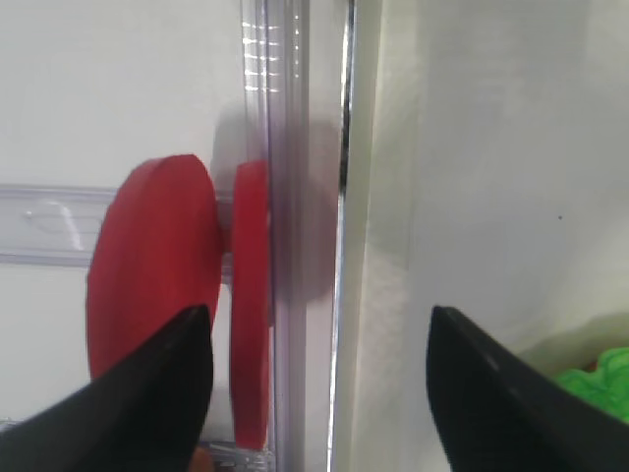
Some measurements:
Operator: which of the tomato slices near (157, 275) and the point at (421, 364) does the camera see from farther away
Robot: the point at (421, 364)
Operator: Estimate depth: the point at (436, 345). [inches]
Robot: 4.3in
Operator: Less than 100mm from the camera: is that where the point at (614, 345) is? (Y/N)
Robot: N
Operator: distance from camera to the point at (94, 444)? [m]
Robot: 0.064m
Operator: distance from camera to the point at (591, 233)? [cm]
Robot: 17.4cm
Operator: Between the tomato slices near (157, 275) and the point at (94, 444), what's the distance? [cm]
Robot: 6.4cm
